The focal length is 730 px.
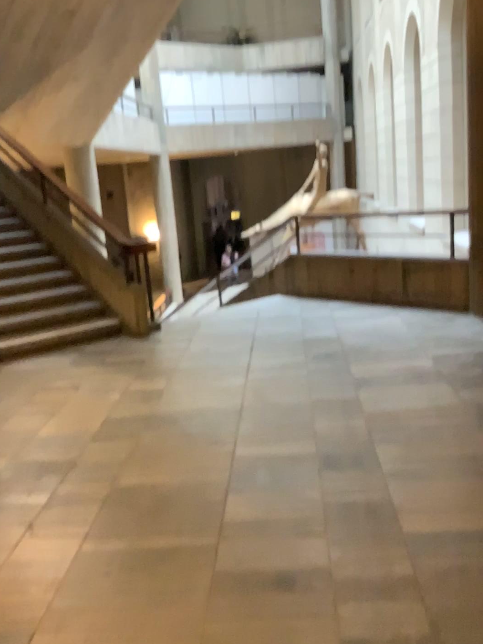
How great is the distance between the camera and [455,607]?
8.33 feet

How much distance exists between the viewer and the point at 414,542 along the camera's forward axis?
2.99 metres

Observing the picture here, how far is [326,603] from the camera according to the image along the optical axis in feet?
8.60

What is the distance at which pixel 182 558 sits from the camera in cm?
299

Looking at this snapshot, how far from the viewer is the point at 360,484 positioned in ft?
11.7

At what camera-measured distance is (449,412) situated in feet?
14.6

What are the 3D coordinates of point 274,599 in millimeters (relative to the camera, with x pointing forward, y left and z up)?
(2663, -121, -1015)

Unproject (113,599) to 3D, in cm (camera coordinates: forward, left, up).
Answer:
(272, 48, -105)

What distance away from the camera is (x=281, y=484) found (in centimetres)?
364

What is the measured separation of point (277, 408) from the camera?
4.82 m

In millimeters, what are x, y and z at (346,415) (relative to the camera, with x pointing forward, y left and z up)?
(4583, -653, -584)

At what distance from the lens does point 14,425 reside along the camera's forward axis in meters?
4.74
